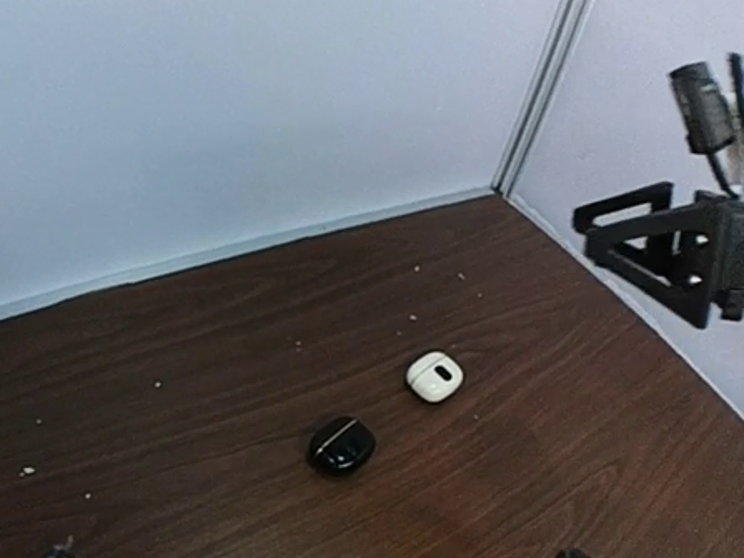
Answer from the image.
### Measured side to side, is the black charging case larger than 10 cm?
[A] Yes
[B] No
B

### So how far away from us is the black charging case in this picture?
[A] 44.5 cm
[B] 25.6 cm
A

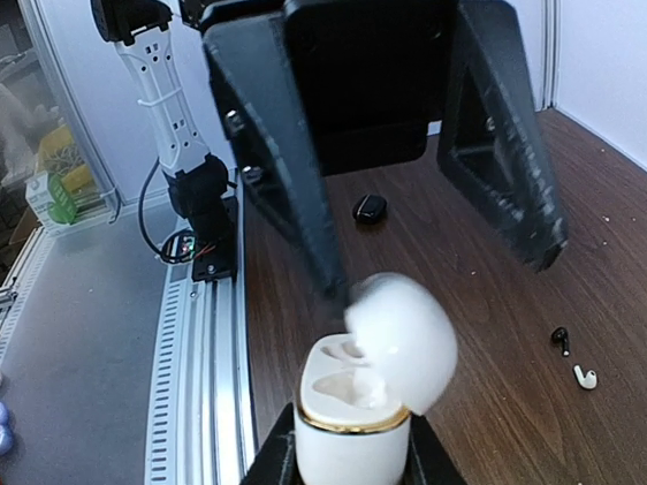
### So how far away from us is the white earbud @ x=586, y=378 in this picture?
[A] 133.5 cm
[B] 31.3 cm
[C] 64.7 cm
B

